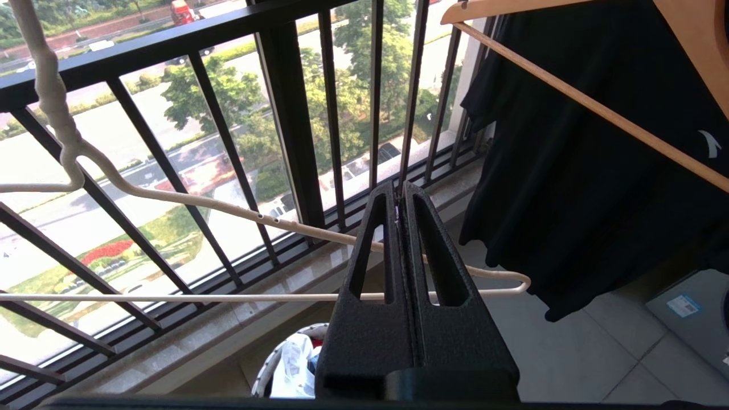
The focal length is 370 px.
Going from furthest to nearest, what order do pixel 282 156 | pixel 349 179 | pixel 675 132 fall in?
pixel 349 179, pixel 282 156, pixel 675 132

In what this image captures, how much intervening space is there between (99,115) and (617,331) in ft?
5.57

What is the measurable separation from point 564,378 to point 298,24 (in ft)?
4.55

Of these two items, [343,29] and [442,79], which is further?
[442,79]

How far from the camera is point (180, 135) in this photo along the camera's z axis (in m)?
0.71

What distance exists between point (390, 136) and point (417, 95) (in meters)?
0.15

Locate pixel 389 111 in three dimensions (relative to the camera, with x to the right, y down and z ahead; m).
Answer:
(0.071, -0.268, 1.031)

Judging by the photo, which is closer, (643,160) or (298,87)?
(643,160)

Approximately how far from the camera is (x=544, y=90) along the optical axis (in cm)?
61.5

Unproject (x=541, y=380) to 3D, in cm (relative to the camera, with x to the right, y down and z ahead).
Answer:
(62.2, 59.8, 129.0)

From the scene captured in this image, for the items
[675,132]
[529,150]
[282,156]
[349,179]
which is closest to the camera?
[675,132]

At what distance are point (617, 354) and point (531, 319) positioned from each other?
0.32 m

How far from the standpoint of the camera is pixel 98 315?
94.2 centimetres

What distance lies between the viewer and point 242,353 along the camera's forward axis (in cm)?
131.1

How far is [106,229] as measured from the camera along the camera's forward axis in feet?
2.51

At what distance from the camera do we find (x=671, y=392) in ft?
4.21

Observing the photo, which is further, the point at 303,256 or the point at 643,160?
the point at 303,256

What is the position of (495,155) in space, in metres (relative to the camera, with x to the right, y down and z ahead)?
(0.283, -0.114, 0.799)

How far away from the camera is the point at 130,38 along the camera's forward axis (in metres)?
0.55

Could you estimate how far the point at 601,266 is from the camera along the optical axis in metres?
0.73

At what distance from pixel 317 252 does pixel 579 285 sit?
77.5 centimetres

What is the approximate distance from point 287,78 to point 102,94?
31.5 cm

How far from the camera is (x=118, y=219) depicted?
29.03 inches
